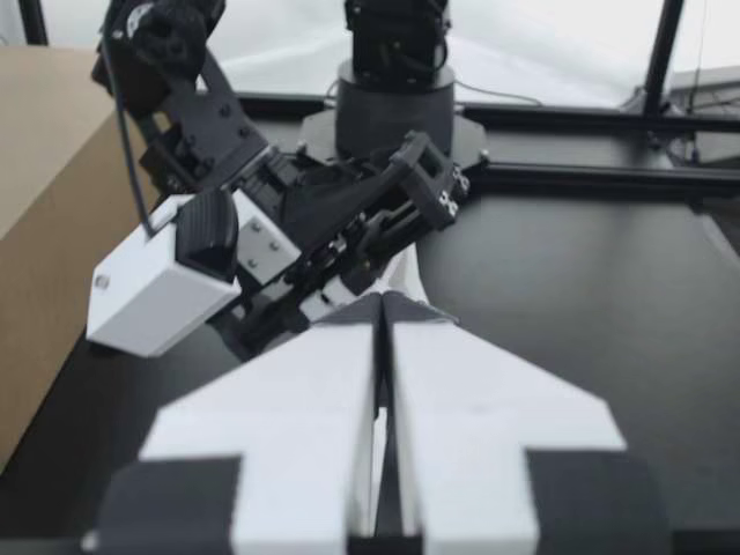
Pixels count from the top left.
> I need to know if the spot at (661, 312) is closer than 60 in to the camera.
Yep
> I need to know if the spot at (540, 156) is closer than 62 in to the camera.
Yep
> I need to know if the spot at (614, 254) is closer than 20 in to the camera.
Nope
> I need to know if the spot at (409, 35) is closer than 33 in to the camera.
Yep
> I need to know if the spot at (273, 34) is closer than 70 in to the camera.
Yep
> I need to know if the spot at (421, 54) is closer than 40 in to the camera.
Yep
